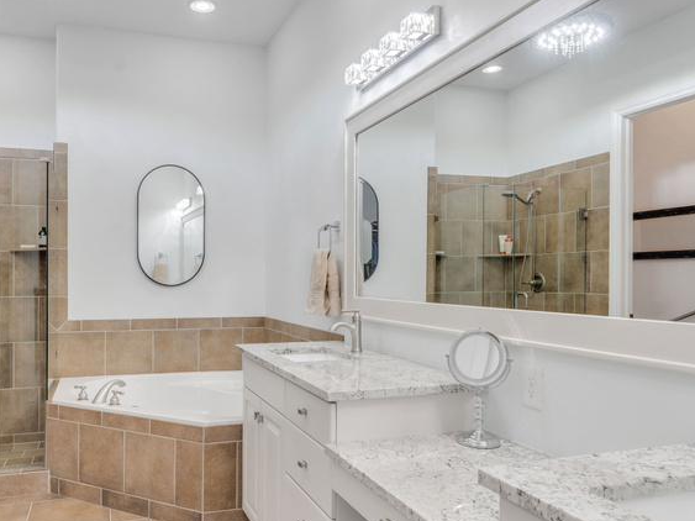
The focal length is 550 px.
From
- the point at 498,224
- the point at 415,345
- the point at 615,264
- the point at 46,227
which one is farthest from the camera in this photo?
the point at 46,227

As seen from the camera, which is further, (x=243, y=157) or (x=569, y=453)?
(x=243, y=157)

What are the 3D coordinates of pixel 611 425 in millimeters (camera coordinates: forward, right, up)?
(1397, 623, -402)

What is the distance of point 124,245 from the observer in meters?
3.57

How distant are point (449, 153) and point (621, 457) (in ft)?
3.93

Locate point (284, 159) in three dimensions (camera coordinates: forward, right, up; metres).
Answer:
(3.60, -0.43, 0.64)

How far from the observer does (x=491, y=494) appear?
1.27 m

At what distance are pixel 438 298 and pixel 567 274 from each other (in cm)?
58

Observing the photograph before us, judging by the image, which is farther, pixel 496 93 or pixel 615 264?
pixel 496 93

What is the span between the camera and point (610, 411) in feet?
4.60

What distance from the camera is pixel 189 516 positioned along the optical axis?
2.61m

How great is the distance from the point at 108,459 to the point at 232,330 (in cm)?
127

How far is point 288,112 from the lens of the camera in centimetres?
354

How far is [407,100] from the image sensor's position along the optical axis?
2.22 metres

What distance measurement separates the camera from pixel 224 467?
2.64 m

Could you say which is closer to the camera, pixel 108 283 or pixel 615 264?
pixel 615 264

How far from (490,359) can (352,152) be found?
134cm

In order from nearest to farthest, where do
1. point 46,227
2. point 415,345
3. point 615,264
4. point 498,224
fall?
point 615,264, point 498,224, point 415,345, point 46,227

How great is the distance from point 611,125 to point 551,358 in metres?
0.61

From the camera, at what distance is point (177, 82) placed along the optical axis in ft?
12.3

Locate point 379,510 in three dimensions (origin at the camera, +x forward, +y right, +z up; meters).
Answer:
(1.35, 0.07, -0.63)

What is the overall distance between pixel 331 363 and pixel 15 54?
124 inches

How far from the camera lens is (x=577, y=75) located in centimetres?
156
